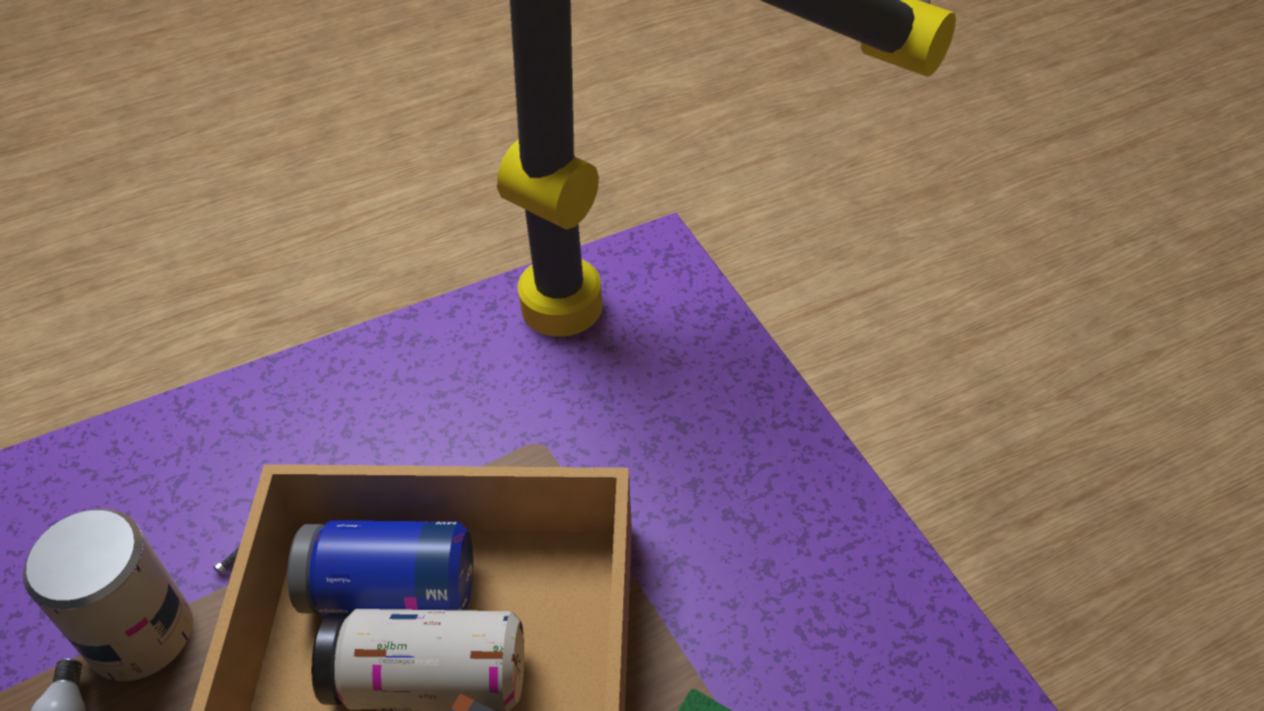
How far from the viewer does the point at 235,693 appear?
742 millimetres

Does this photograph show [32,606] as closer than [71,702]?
No

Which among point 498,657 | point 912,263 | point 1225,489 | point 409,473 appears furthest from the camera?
point 912,263

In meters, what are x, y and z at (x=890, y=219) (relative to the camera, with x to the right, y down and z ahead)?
(0.463, -0.243, 2.047)

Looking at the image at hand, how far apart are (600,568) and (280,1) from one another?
213.3 centimetres

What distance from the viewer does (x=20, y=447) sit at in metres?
0.924

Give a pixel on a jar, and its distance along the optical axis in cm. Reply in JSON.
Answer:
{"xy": [380, 567], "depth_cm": 76.5}

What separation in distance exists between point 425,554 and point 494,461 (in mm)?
146

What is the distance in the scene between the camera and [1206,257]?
196.2 cm

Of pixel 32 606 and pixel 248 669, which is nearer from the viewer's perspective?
pixel 248 669

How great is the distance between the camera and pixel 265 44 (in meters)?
2.466

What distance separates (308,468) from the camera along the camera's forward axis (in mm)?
809

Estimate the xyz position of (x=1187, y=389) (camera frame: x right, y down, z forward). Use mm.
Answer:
(864, 53, 1775)

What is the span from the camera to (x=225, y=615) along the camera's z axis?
73.5 cm

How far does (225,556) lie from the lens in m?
0.852

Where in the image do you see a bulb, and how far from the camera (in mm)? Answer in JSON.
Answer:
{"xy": [63, 688], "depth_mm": 756}

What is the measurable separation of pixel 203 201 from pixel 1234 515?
1.809m

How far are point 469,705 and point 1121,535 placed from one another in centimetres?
121.2

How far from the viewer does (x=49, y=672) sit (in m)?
0.794
